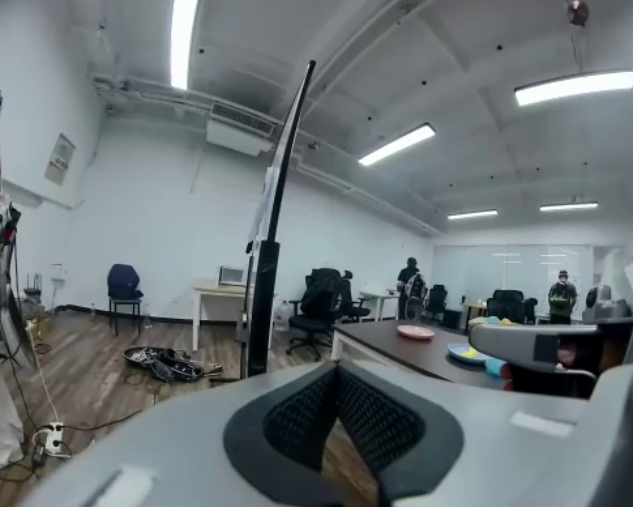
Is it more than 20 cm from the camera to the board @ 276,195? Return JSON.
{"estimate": true}
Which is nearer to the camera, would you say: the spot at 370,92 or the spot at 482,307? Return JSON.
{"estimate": "spot at 370,92"}
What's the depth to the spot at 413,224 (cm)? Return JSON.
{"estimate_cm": 542}
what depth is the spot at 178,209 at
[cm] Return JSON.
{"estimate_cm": 277}
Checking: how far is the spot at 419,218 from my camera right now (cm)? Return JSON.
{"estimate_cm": 547}
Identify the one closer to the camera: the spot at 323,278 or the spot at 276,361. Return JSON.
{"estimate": "spot at 276,361"}
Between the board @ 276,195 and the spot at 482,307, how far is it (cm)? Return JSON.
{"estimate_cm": 530}
